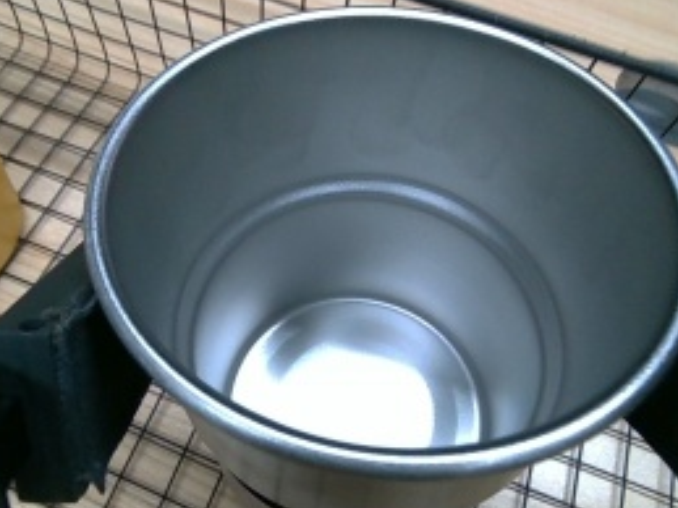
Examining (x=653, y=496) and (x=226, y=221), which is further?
(x=653, y=496)

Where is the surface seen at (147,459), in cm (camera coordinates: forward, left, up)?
(15.4, 5.2, -5.6)

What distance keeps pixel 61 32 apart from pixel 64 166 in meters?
0.070

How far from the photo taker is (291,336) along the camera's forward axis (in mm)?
129

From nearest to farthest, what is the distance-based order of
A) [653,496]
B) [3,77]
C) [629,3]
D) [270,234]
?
[270,234]
[653,496]
[3,77]
[629,3]

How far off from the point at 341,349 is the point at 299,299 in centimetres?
1.5

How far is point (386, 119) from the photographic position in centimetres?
10.0

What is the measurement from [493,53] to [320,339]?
0.232 ft

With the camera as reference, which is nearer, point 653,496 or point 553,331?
point 553,331

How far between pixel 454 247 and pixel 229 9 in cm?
17.8

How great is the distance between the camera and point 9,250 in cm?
17.4

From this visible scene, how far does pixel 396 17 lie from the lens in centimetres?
8.9

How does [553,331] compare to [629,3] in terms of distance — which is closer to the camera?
[553,331]

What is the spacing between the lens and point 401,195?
0.112 m

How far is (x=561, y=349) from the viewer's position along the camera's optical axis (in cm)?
9.3

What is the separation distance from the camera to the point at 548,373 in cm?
9.5

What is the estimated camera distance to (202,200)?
0.093 meters

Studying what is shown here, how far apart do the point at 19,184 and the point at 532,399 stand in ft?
0.580

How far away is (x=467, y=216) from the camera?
4.27 inches

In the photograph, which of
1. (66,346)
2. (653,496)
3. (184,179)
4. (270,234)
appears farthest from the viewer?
(653,496)

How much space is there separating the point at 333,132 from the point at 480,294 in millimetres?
44

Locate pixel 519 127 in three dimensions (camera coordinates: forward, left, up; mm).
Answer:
(93, -29, 21)

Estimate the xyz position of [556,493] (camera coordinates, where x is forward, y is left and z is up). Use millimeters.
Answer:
(161, -60, -66)
